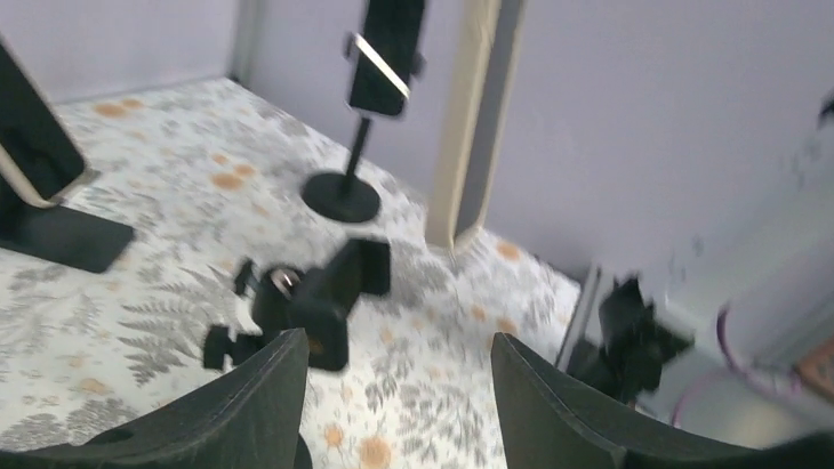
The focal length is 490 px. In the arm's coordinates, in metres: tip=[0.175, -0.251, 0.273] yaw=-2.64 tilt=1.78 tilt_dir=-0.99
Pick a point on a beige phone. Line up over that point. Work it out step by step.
Beige phone: pixel (486, 59)
Spot straight below the gripper: below the picture
Gap right in the picture: about 0.006 m
Gap up in the picture: about 0.078 m
Picture right, in the arm's axes = (cos(yaw), sin(yaw)) = (cos(-2.64), sin(-2.64)) = (-0.877, -0.481)
Picture up, in the arm's axes = (-sin(yaw), cos(yaw)) = (0.481, -0.877)
Move = gap right * picture right + gap up * picture up = 0.006 * (-0.877, -0.481) + 0.078 * (0.481, -0.877) = (0.032, -0.071) m
Target = tip + move = (0.175, -0.251) + (0.032, -0.071) = (0.207, -0.322) m
Length of the move = sqrt(0.032^2 + (-0.071)^2) = 0.078 m
Already lined up (within 0.02 m)? 0.078 >= 0.02, so no
